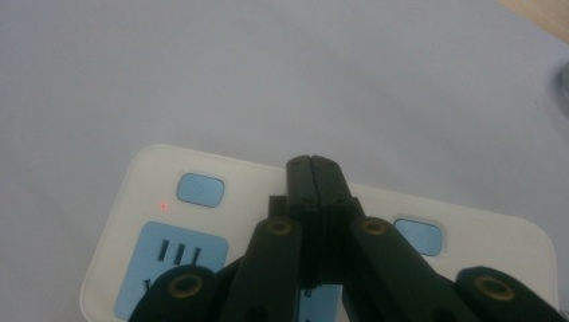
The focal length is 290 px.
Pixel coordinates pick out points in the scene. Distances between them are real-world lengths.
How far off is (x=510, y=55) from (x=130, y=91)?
0.218 meters

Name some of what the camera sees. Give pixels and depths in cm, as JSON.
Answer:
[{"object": "white power strip", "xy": [485, 232], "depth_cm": 10.9}]

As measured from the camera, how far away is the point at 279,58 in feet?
0.552

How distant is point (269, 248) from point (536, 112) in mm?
175

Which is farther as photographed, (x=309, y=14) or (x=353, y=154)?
(x=309, y=14)

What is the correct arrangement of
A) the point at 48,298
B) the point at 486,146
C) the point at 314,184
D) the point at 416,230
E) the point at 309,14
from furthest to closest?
the point at 309,14 → the point at 486,146 → the point at 48,298 → the point at 416,230 → the point at 314,184

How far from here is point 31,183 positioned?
0.146 meters

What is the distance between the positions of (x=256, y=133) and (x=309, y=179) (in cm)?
7.0

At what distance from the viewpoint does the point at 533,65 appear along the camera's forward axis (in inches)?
6.54

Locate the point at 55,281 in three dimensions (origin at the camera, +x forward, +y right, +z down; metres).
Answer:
(0.133, -0.105, 0.055)

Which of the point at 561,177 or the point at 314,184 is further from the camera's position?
the point at 561,177

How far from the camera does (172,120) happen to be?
6.17 inches

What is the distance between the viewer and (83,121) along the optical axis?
157 millimetres

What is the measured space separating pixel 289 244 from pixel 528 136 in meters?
0.158

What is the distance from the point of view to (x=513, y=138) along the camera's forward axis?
6.01 inches

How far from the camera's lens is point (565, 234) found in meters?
0.138

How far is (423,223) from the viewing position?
0.110 metres

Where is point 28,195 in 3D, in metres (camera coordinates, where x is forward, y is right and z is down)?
(0.145, -0.127, 0.017)
